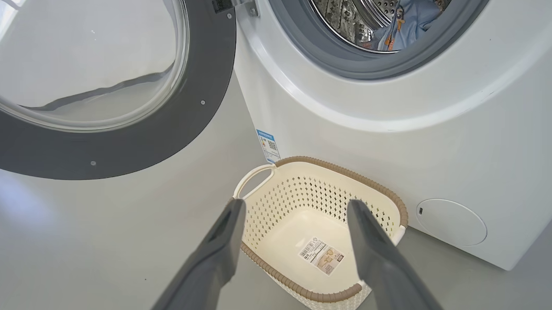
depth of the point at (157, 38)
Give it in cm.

roughly 37.7 cm

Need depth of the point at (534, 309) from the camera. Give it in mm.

roughly 321 mm

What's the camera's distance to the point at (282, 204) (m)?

roughly 0.547 m

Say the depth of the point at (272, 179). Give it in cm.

roughly 51.2 cm

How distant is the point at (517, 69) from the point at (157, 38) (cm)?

roughly 43.2 cm

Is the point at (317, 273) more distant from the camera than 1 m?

no

